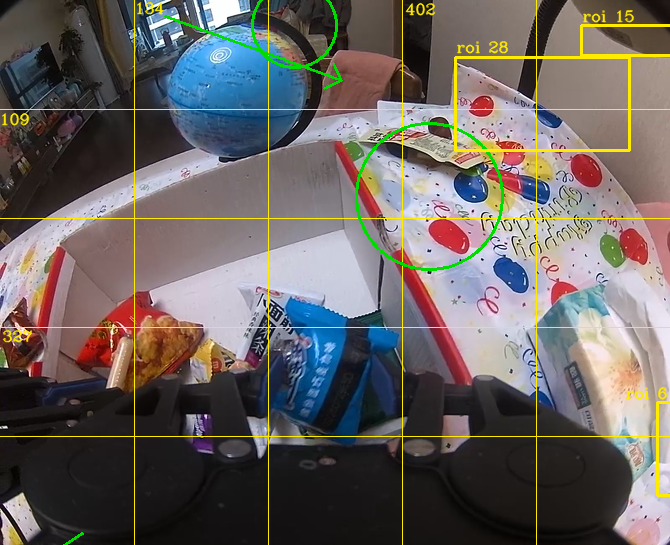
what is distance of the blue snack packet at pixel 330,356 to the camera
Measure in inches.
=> ~5.4 inches.
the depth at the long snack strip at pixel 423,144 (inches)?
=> ~13.8 inches.
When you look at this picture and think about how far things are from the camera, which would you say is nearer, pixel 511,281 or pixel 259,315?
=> Pixel 259,315.
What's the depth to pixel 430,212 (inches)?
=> ~12.7 inches.
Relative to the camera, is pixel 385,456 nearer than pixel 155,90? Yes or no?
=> Yes.
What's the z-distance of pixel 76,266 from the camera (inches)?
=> ~9.2 inches.
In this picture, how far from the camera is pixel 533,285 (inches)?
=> ~10.3 inches.
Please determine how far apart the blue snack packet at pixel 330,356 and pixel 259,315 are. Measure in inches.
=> ~4.0 inches.
